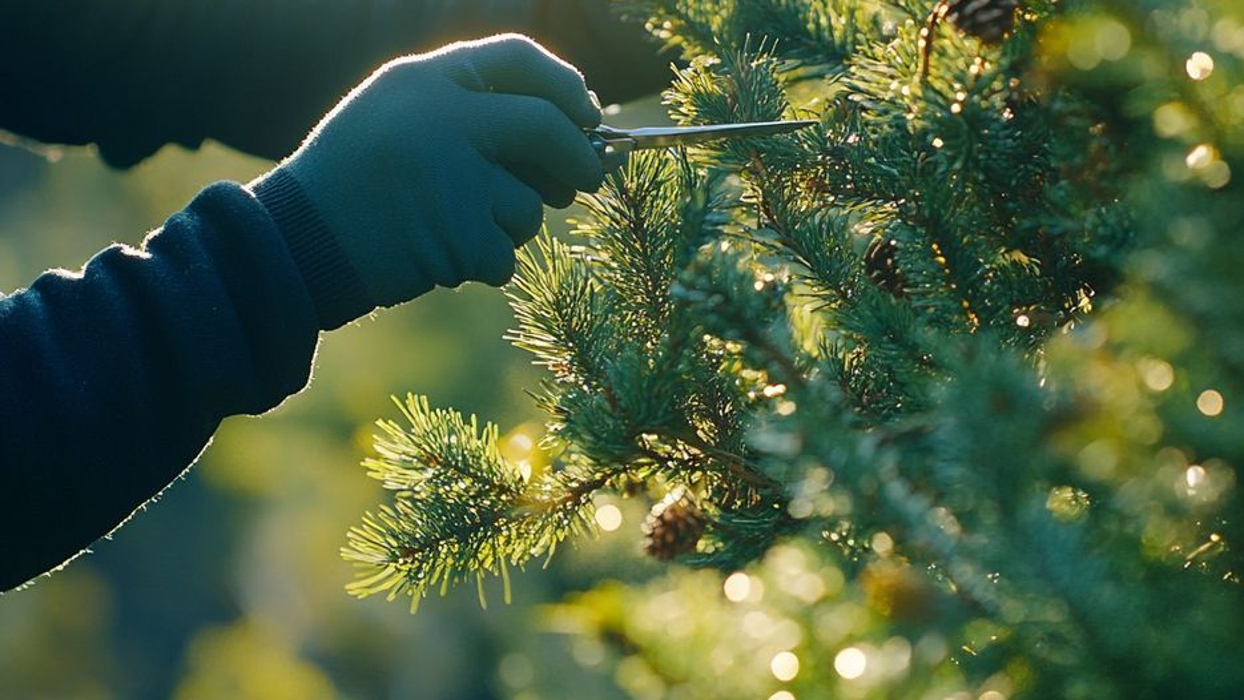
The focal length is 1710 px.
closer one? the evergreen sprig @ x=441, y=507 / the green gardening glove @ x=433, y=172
The evergreen sprig
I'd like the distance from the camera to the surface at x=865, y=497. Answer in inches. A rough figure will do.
16 in
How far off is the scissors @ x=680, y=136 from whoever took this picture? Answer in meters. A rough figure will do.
0.59 m
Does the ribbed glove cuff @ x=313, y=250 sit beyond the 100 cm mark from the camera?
No
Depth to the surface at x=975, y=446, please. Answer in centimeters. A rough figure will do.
40 cm
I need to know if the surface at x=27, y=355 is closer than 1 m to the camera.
Yes
